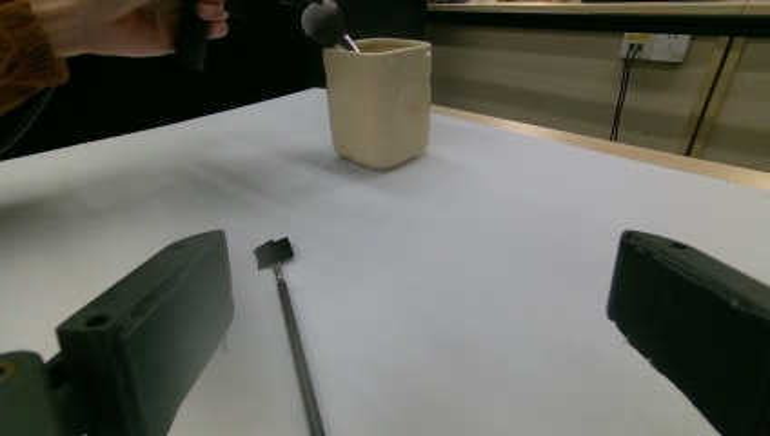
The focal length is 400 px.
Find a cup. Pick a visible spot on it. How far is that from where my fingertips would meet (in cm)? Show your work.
Where the fingertips would meet: pixel (415, 240), depth ≈ 11.2 cm
Cup: pixel (378, 77), depth ≈ 33.1 cm
Ahead = object depth − fingertip depth = 33.1 − 11.2 = 21.9 cm
Right of the fingertips ≈ -1.4 cm
Down from the fingertips ≈ -12.4 cm
Distance = √(ahead² + right² + down²) = √(21.9² + (-1.4)² + (-12.4)²) = 25.2 cm
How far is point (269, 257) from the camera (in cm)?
26.5
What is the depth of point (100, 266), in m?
0.27
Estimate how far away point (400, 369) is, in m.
0.19
